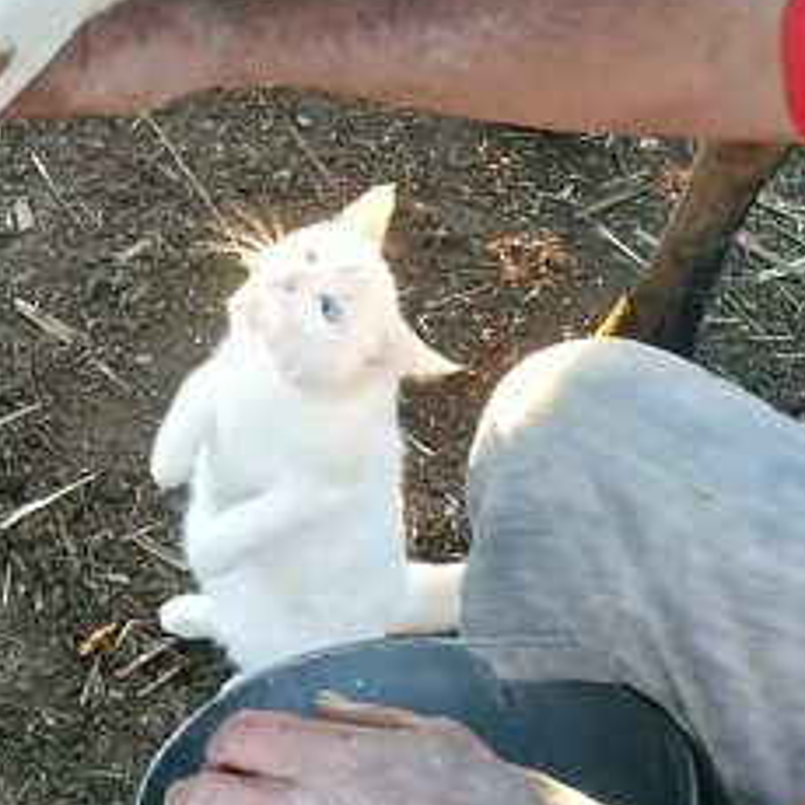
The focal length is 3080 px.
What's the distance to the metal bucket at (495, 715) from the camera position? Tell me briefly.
About 149 centimeters.
